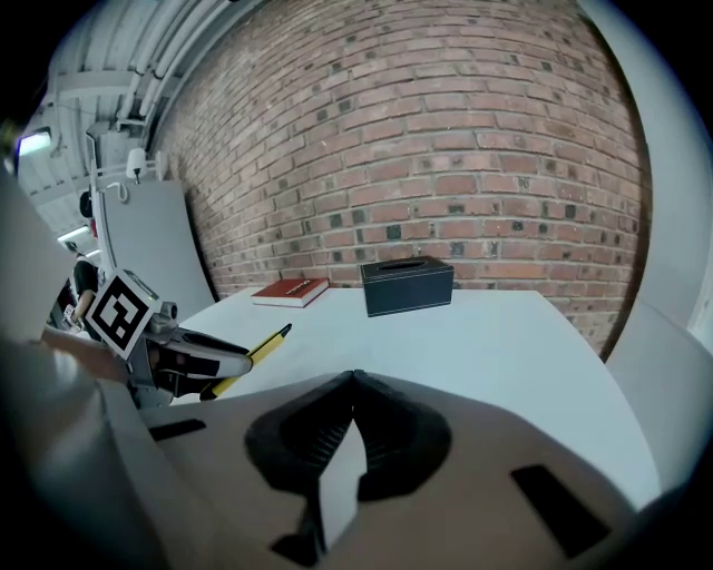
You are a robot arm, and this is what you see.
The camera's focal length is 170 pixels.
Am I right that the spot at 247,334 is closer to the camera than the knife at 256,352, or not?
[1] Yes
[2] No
[2] No

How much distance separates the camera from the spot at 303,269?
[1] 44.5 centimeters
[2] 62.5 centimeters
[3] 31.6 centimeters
[2] 62.5 centimeters

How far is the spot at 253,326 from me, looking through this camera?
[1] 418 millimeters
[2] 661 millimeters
[1] 418 millimeters

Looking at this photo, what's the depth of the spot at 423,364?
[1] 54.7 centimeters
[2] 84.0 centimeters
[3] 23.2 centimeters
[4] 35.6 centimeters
[3] 23.2 centimeters

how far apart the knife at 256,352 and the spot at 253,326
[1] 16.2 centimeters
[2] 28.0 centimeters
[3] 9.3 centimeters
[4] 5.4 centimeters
[2] 28.0 centimeters

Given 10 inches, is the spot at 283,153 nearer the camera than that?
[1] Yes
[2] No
[2] No

